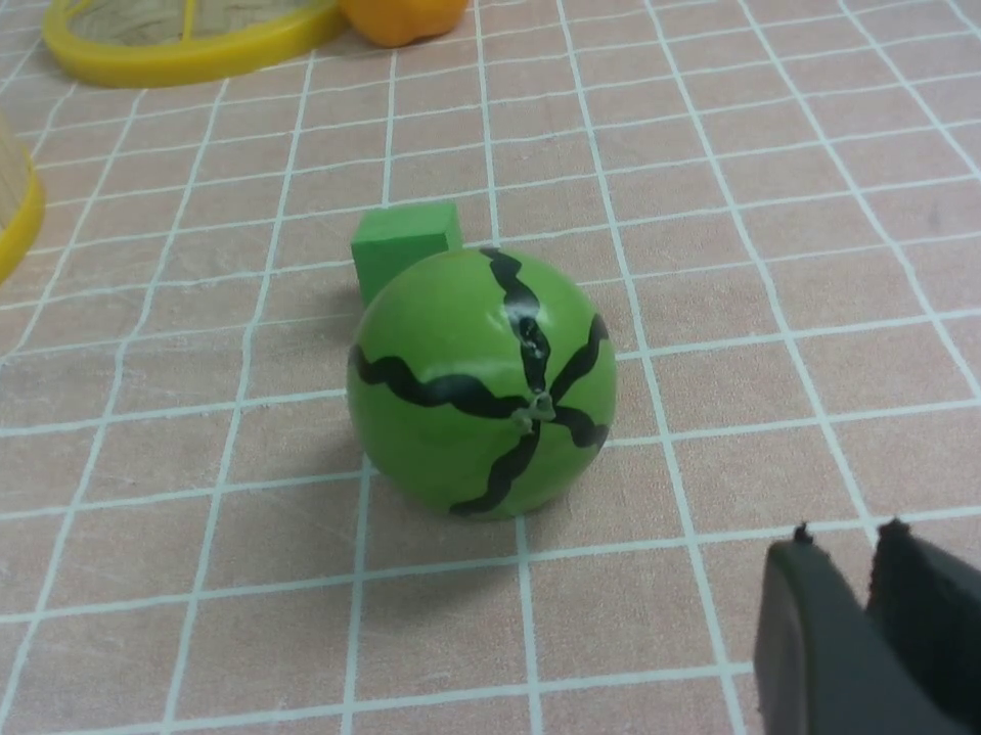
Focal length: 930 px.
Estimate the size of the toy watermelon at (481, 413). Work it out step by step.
Actual size ≈ 7.4 cm
Endpoints: (481, 249), (481, 516)
Size in pixels = 516 - 249 = 267 px
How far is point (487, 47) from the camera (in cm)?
51.7
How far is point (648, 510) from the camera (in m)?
0.279
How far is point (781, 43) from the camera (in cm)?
47.1
